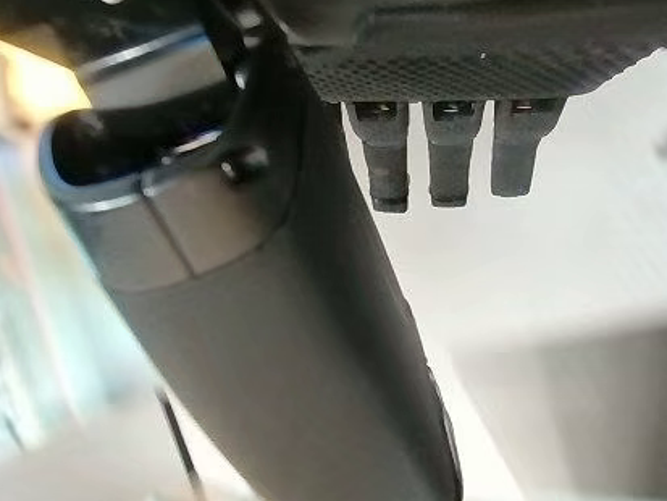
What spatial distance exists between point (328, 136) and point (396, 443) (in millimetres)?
61

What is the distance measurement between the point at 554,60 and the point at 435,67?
0.60 inches

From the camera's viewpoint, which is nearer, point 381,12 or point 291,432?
point 381,12

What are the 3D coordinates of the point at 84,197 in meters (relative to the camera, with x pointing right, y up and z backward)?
(-0.028, 0.006, -0.062)

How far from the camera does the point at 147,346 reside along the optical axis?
77 mm

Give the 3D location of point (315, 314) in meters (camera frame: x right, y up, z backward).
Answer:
(-0.002, -0.009, -0.069)

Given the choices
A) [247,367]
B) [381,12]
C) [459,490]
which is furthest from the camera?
[459,490]

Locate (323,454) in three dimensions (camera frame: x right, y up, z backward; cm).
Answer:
(-0.2, -3.8, -8.9)

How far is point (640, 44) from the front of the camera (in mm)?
58

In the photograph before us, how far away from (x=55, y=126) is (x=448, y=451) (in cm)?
10.8

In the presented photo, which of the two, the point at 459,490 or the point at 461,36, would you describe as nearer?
the point at 461,36

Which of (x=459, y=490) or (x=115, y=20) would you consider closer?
(x=115, y=20)

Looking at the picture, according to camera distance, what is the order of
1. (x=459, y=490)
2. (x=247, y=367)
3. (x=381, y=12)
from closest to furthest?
(x=381, y=12) < (x=247, y=367) < (x=459, y=490)

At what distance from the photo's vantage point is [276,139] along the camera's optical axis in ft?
0.194

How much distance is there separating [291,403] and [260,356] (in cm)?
1.2

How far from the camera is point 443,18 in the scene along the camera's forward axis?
54 mm

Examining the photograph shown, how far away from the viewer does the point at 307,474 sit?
9.3 centimetres

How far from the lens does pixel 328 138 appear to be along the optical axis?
6.7cm

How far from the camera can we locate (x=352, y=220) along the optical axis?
7.2cm

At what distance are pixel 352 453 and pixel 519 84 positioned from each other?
0.228 feet

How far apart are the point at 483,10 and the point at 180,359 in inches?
2.42

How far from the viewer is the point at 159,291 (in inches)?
2.64

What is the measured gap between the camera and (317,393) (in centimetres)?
7.8
